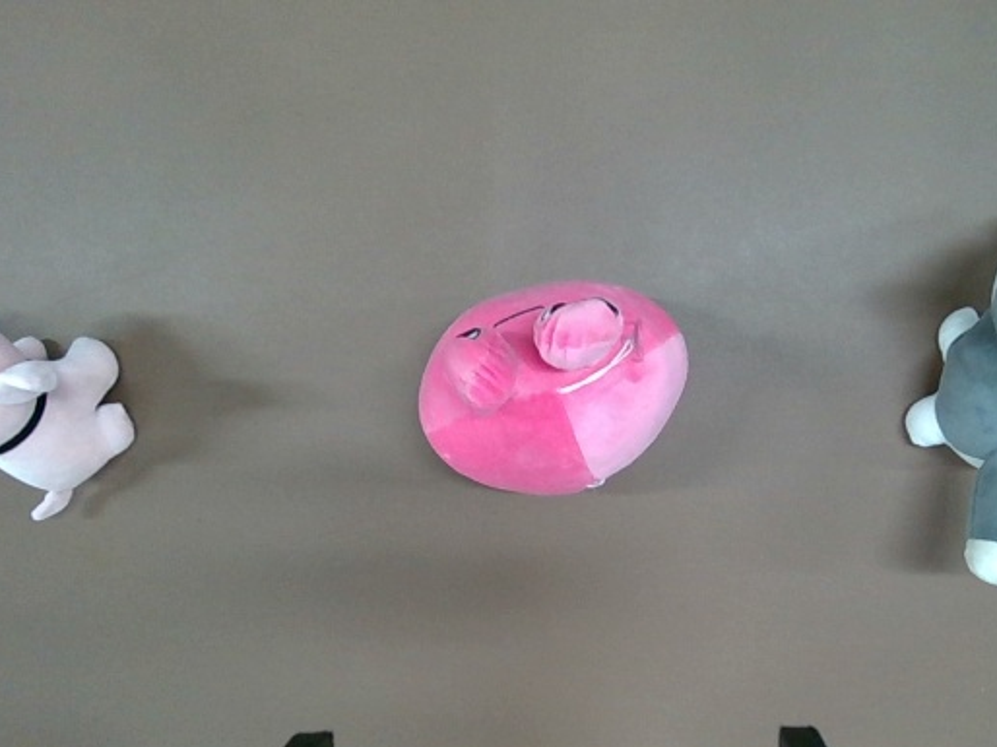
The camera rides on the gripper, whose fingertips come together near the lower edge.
Lateral offset, tool tip to the toy near <553, 379>? A rough figure will do.
=> 19mm to the left
What's the depth to the toy near <553, 379>?
Options: 1060mm | 689mm | 1633mm | 447mm
=> 447mm
